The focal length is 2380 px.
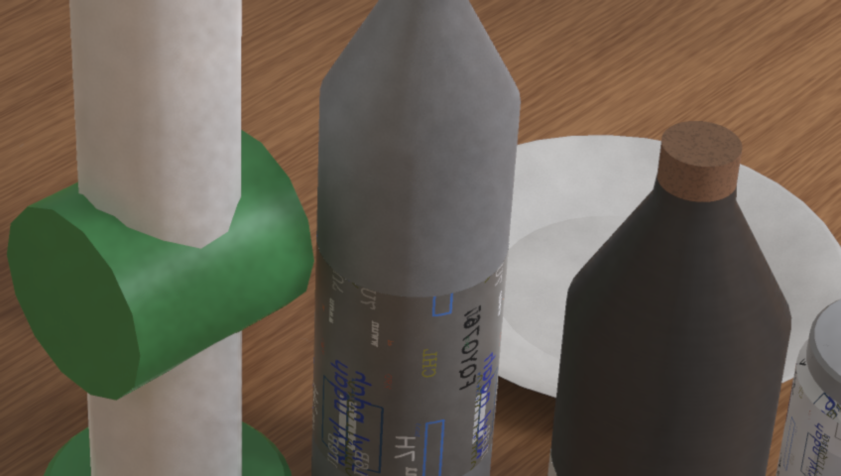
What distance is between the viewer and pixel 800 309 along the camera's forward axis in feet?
4.215

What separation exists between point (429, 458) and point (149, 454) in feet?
0.439

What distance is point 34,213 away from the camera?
100.6 centimetres

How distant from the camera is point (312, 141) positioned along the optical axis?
55.81 inches

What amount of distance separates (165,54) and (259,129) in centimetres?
48.6

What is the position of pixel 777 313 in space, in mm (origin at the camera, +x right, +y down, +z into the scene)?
(136, 29, 910)

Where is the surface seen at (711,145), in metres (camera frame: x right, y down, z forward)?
(0.108, -0.034, 0.879)

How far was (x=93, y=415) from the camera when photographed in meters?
1.077

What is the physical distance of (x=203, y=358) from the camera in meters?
1.042

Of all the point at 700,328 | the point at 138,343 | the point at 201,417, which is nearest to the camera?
the point at 700,328

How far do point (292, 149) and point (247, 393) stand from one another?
0.223 metres

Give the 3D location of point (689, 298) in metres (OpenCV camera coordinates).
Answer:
(0.100, 0.023, 0.887)

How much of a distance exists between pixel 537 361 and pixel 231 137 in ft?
1.031

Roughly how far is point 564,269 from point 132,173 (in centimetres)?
40.2

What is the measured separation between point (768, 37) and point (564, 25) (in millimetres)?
131

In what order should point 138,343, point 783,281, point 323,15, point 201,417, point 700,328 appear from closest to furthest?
point 700,328 → point 138,343 → point 201,417 → point 783,281 → point 323,15

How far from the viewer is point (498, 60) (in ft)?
3.368

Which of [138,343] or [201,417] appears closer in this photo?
[138,343]

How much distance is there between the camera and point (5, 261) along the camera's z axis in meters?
1.311

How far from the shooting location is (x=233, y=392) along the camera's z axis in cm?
107.3

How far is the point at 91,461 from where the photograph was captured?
110.6 centimetres

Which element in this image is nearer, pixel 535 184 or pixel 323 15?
pixel 535 184
